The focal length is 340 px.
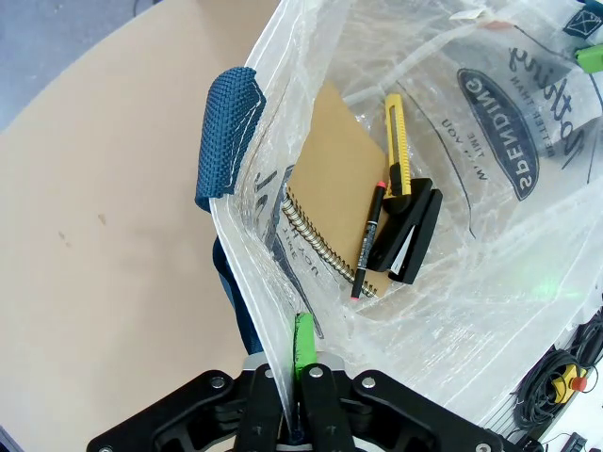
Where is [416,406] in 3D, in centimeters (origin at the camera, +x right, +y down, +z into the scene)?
(3.3, 5.1, 8.6)

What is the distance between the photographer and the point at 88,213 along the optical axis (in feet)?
1.092

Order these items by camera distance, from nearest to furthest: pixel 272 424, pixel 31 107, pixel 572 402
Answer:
1. pixel 272 424
2. pixel 31 107
3. pixel 572 402

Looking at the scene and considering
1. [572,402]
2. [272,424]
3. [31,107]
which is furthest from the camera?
[572,402]

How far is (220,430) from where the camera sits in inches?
3.80

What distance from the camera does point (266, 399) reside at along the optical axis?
8.9cm

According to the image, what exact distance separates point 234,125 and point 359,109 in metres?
0.324

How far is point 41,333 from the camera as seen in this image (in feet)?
1.057

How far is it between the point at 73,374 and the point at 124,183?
0.247 meters

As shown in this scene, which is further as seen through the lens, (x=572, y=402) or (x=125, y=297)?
(x=572, y=402)

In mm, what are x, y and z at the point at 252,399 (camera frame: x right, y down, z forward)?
(-14, 48, 89)

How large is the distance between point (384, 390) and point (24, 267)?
423 mm

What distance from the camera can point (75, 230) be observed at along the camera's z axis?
13.00 inches

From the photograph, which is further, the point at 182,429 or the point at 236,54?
the point at 236,54

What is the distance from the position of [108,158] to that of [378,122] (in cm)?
32.0

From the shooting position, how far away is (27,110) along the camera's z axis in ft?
1.007

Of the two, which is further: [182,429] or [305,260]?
[305,260]

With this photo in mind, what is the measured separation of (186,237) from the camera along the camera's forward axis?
1.171ft

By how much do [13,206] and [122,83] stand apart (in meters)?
0.202

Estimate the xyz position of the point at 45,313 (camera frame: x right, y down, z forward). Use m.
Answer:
(-0.309, 0.099, 0.323)

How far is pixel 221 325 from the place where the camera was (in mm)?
368

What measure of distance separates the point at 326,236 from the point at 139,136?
9.34 inches

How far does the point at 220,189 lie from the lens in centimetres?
11.7
